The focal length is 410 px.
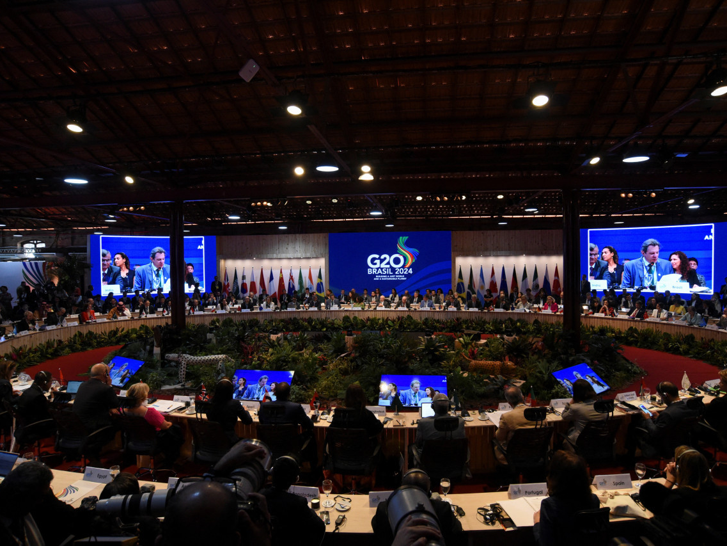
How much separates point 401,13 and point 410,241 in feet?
43.2

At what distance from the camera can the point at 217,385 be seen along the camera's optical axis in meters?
4.28

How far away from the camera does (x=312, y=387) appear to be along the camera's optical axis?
7.12 metres

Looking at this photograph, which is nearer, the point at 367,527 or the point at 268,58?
the point at 367,527

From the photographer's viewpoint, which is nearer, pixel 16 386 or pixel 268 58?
pixel 16 386

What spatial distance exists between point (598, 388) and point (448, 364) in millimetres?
2542

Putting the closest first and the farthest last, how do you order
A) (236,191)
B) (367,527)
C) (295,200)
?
(367,527) < (236,191) < (295,200)

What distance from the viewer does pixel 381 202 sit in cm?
1662

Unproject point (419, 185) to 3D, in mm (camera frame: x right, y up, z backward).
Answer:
(1527, 2380, -10979)

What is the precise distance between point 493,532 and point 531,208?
1370 centimetres

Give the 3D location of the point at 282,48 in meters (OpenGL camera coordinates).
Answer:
(-1.44, 4.00, -7.33)

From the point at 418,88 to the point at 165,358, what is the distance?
318 inches

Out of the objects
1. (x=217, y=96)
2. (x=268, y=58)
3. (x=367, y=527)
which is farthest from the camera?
(x=217, y=96)

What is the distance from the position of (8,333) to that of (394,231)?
14862mm

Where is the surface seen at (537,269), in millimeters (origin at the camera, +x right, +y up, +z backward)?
(8595, 158, -19687)

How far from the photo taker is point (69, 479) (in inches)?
137

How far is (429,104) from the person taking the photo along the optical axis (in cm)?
892

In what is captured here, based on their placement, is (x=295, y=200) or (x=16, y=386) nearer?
(x=16, y=386)

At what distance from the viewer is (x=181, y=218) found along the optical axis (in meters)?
12.2

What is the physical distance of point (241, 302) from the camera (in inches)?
667

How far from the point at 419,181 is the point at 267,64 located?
4926 millimetres

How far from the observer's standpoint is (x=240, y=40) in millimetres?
5618

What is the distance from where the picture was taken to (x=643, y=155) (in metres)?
7.00
